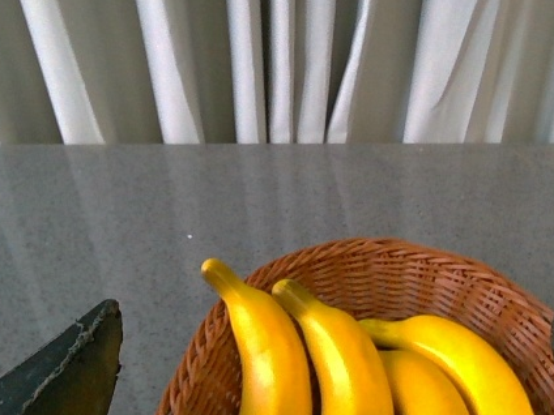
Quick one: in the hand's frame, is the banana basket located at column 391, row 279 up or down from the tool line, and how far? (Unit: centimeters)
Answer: Down by 17.7 centimeters.
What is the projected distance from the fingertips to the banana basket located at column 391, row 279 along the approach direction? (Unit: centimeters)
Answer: Roughly 23.4 centimeters.
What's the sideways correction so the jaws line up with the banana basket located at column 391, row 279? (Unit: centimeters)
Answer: Right by 6.4 centimeters.
